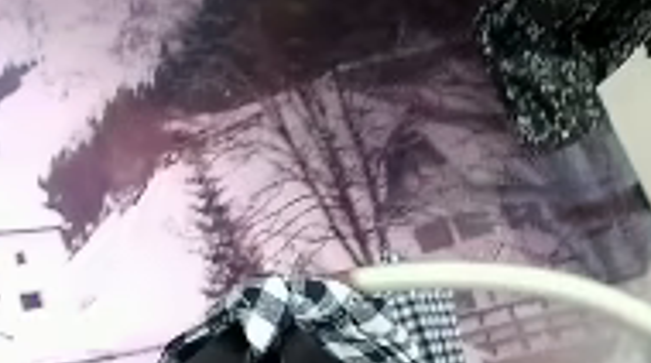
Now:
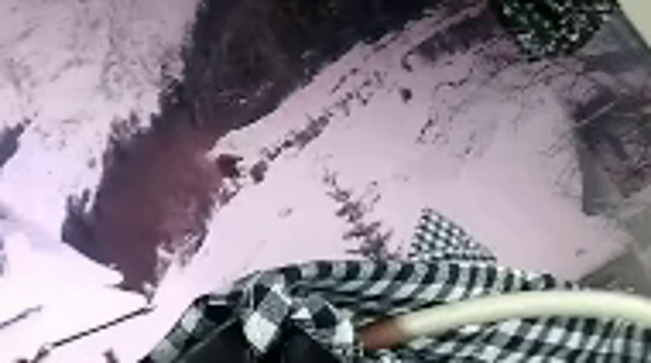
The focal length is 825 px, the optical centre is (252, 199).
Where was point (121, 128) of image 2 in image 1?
[125, 94]
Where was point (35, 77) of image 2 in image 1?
[50, 22]
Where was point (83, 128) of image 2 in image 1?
[89, 85]
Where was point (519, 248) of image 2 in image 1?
hidden
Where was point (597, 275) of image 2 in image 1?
out of view
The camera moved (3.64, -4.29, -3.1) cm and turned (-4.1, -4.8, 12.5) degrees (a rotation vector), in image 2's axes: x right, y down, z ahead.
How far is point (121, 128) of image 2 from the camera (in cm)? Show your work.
In image 1: (125, 94)
Lens distortion: small
With the camera's turn undone = (125, 94) rotated by (4.1, 4.8, -12.5) degrees = (167, 58)
Shift in y = 58 - 128 = -70 px
Pixels from centre = 58 - 199 = -141 px
Depth = (focal length * move down - pixels from centre * move ahead) / shift = (825 * (-4.29) - (-141) * (-3.1)) / (-70) = (-3539.25 - 437.1) / (-70) = -3976.35 / (-70) = 56.8 cm
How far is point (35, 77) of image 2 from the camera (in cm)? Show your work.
In image 1: (50, 22)
Lens distortion: small
With the camera's turn undone = (50, 22) rotated by (4.1, 4.8, -12.5) degrees = (79, 4)
Shift in y = 4 - 77 = -73 px
Pixels from centre = 4 - 199 = -195 px
Depth = (focal length * move down - pixels from centre * move ahead) / shift = (825 * (-4.29) - (-195) * (-3.1)) / (-73) = (-3539.25 - 604.5) / (-73) = -4143.75 / (-73) = 56.8 cm
